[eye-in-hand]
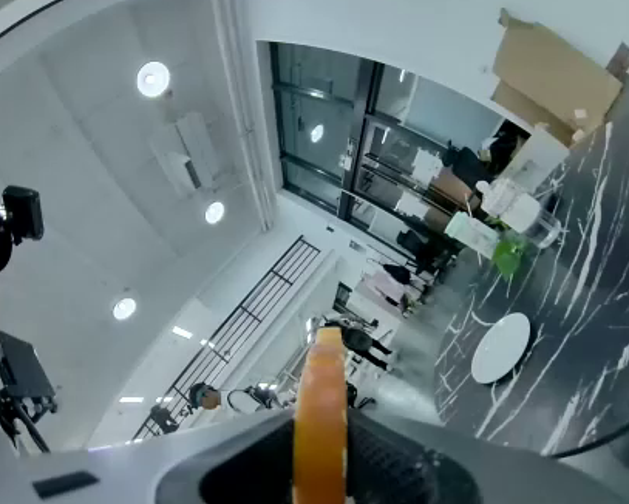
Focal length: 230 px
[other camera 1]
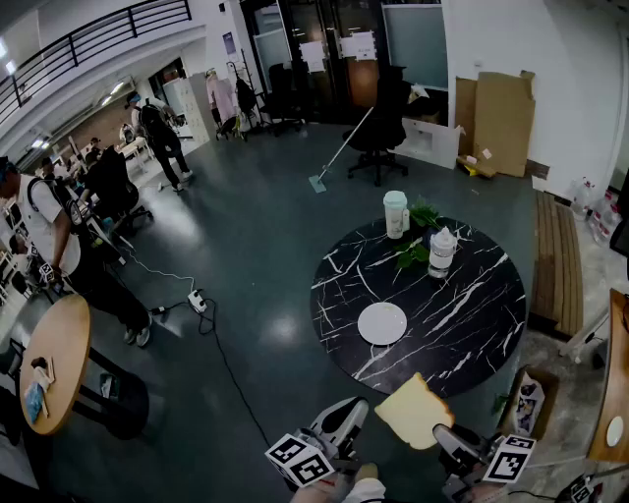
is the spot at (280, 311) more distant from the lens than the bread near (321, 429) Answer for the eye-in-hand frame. yes
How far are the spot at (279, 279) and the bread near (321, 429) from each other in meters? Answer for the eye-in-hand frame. about 5.62 m
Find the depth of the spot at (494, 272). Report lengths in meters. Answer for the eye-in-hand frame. about 0.61 m
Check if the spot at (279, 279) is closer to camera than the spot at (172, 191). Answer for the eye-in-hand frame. no
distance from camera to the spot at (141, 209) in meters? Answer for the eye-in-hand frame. about 3.84 m
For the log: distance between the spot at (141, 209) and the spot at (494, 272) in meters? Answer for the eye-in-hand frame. about 5.02 m
